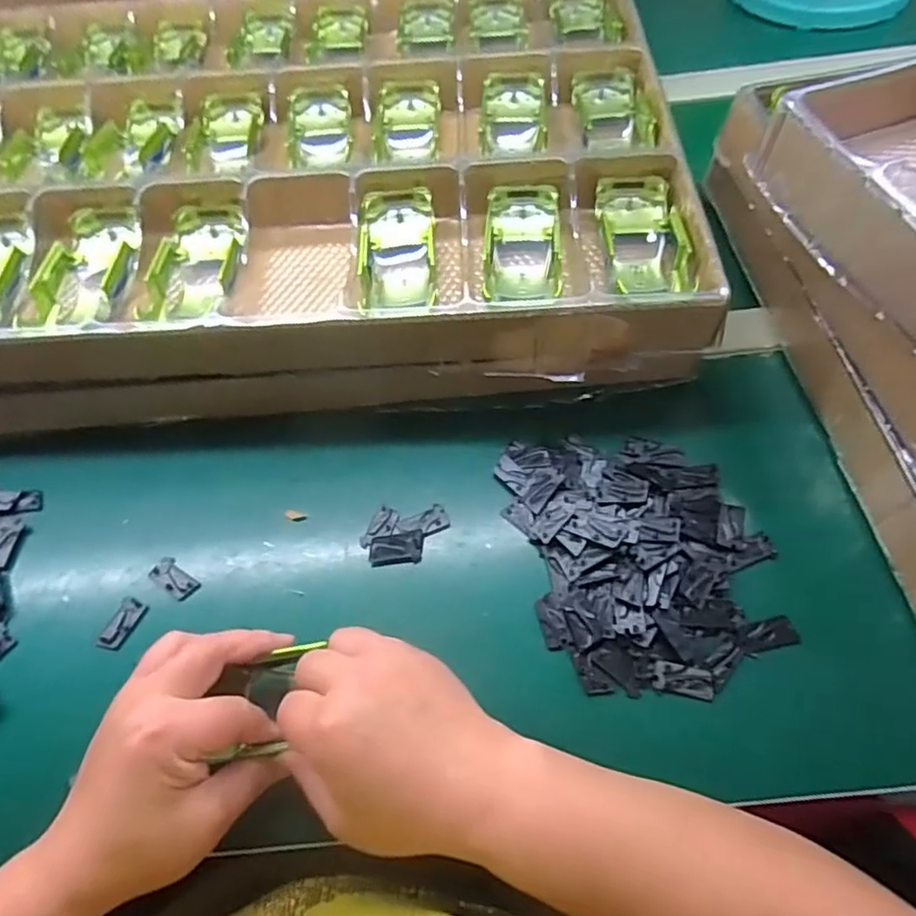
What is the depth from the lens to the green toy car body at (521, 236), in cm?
46.8
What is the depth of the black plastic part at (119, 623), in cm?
41.6
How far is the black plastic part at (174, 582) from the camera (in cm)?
43.0
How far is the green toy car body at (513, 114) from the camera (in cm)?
54.0
